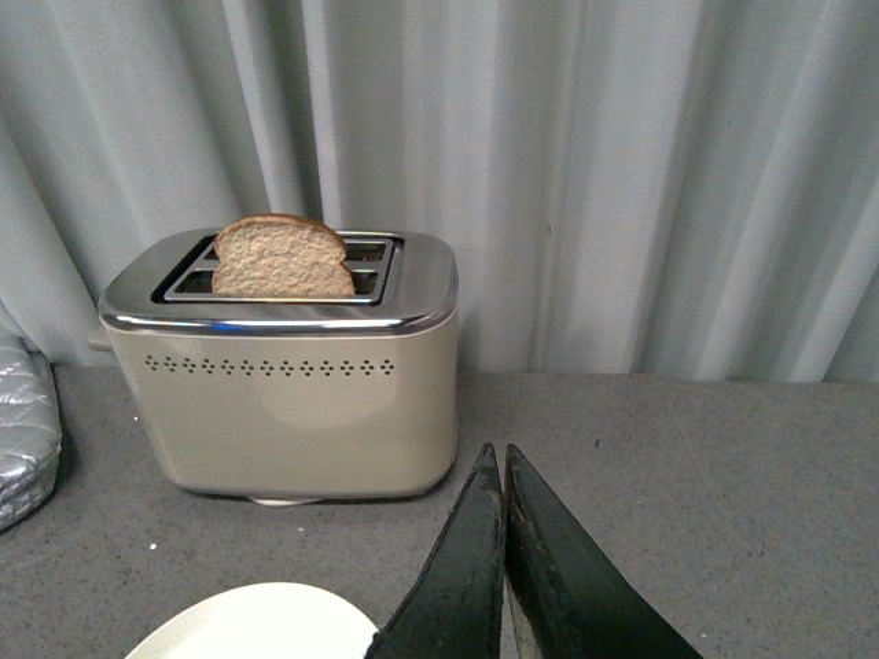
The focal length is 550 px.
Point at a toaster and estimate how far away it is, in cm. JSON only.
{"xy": [289, 391], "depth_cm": 37.4}
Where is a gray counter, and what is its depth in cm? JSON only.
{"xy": [713, 481], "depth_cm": 47.1}
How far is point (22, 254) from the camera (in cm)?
53.0
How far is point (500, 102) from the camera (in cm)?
46.3
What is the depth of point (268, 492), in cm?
43.1
